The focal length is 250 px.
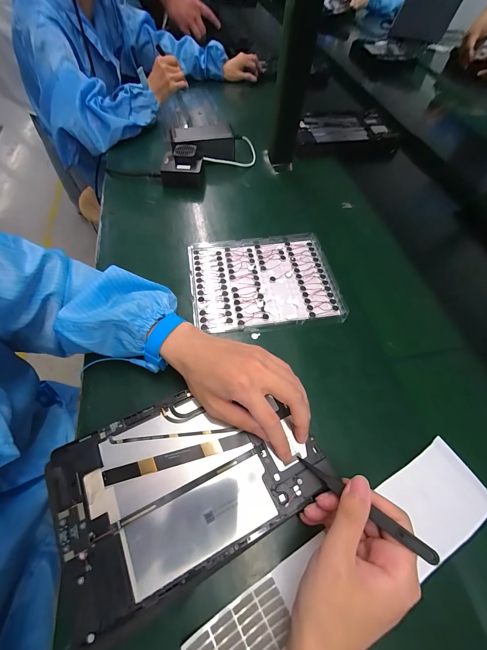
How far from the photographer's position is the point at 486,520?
0.242 m

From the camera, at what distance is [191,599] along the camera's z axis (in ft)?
0.648

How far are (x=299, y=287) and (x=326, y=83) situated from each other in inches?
32.95

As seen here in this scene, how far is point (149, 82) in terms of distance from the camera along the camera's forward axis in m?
0.614

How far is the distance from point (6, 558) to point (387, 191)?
37.70 inches

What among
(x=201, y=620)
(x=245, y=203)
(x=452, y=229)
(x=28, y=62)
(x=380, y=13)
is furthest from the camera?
(x=380, y=13)

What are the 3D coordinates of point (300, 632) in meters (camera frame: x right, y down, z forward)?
(0.038, 0.210, 0.158)

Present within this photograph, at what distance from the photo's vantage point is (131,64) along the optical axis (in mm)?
780

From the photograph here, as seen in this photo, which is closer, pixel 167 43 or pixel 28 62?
pixel 28 62

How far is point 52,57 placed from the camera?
1.828 ft

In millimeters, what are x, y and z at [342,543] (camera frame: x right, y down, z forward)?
(72, 159, 175)

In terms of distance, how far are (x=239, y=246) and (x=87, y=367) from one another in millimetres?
287

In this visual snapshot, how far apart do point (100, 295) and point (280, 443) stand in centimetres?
24.3

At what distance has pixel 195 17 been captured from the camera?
89.4 centimetres

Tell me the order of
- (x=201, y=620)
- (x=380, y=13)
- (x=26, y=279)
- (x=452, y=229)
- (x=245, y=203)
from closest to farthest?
(x=201, y=620) < (x=26, y=279) < (x=245, y=203) < (x=452, y=229) < (x=380, y=13)

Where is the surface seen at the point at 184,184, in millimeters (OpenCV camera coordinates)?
(-117, -268, 505)

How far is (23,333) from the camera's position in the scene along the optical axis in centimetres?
30.7

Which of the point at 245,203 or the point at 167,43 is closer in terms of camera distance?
the point at 245,203

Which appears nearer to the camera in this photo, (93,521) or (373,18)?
(93,521)

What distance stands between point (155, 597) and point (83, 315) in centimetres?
26.3

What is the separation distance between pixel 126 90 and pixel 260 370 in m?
0.726

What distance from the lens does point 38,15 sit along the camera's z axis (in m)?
0.546

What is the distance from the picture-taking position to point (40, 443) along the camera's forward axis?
32.6 centimetres
